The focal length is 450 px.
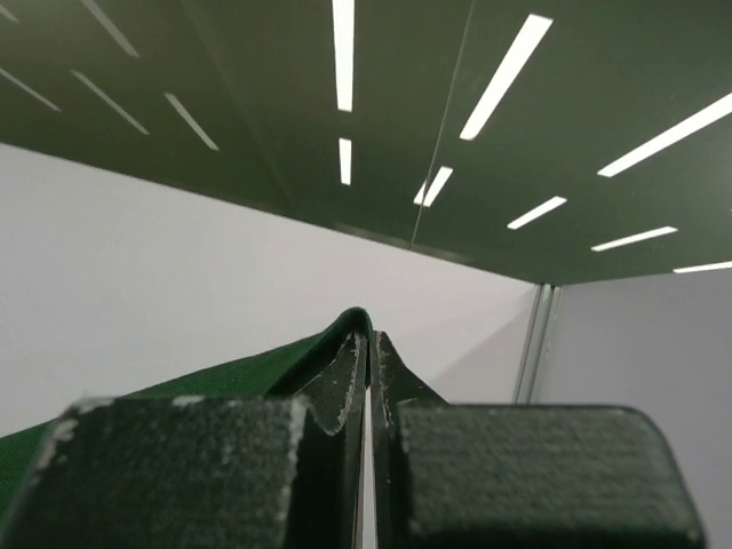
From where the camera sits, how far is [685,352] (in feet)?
1.881

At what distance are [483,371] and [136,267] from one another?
24.14 inches

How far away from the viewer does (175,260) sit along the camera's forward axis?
0.716 metres

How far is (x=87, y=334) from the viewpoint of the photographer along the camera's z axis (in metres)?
0.697

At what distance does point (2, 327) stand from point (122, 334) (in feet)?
0.573

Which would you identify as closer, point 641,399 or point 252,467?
point 252,467

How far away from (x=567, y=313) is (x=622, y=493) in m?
0.853

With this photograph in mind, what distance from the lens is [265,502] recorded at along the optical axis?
34 mm

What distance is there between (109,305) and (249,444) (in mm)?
779

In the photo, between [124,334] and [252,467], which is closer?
[252,467]

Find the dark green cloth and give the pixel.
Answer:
(243, 376)

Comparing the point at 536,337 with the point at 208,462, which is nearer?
the point at 208,462

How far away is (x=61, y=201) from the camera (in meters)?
0.685

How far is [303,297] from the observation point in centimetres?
75.1

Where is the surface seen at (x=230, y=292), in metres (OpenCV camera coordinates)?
(-0.231, 0.024, 0.732)

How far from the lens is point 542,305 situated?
82.6 centimetres

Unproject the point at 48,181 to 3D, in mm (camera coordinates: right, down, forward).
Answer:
(-499, -149, 683)

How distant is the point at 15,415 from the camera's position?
69.1cm
